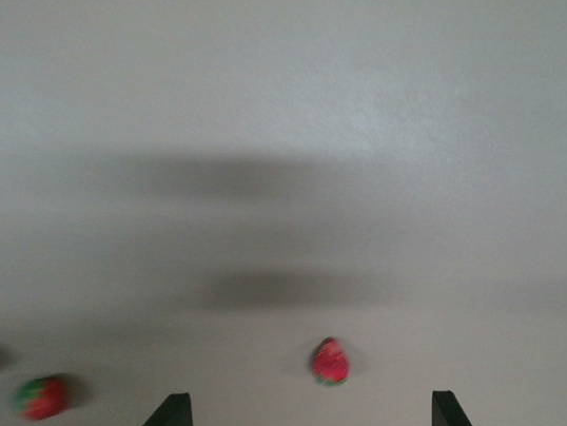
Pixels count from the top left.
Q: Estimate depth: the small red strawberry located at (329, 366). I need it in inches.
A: Approximately 13.6 inches.
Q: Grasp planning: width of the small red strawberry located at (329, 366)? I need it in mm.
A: Approximately 29 millimetres.
